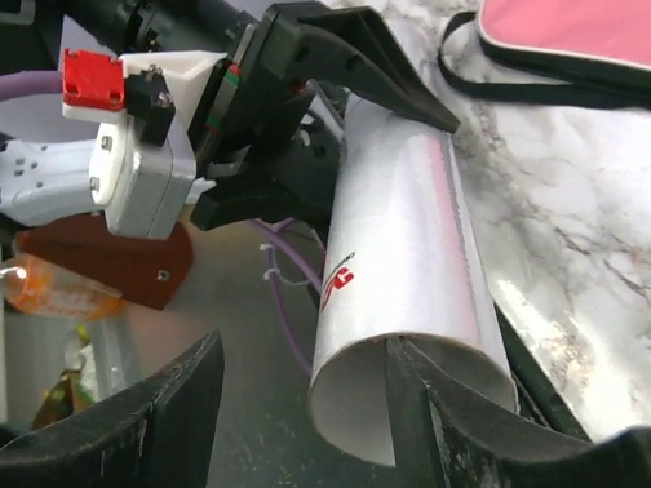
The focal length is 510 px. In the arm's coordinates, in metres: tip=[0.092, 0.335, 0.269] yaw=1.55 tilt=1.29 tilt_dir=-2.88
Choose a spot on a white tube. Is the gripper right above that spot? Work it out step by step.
White tube: at (404, 274)
Spot straight below the gripper: (337, 350)
Error right in the picture ≈ 0.014 m
Error up in the picture ≈ 0.026 m
Picture right, in the arm's axes = (cos(yaw), sin(yaw)) = (cos(1.55), sin(1.55)) = (0.021, 1.000)
Picture up, in the arm's axes = (-sin(yaw), cos(yaw)) = (-1.000, 0.021)
Move = error right × picture right + error up × picture up = 0.014 × (0.021, 1.000) + 0.026 × (-1.000, 0.021) = (-0.026, 0.015) m
New position = tip + move = (0.092, 0.335) + (-0.026, 0.015) = (0.066, 0.350) m
Distance to move = √((-0.026)² + 0.015²) = 0.030 m
Lined up (within 0.02 m)? 0.030 ≥ 0.02, so no
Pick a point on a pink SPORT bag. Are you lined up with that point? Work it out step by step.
Pink SPORT bag: at (628, 35)
Spot straight below the gripper: (337, 350)
Error right in the picture ≈ 0.070 m
Error up in the picture ≈ 0.224 m
Picture right, in the arm's axes = (cos(yaw), sin(yaw)) = (cos(1.55), sin(1.55)) = (0.021, 1.000)
Picture up, in the arm's axes = (-sin(yaw), cos(yaw)) = (-1.000, 0.021)
Move = error right × picture right + error up × picture up = 0.070 × (0.021, 1.000) + 0.224 × (-1.000, 0.021) = (-0.223, 0.075) m
New position = tip + move = (0.092, 0.335) + (-0.223, 0.075) = (-0.131, 0.410) m
Distance to move = √((-0.223)² + 0.075²) = 0.235 m
Lined up (within 0.02 m)? 0.235 ≥ 0.02, so no
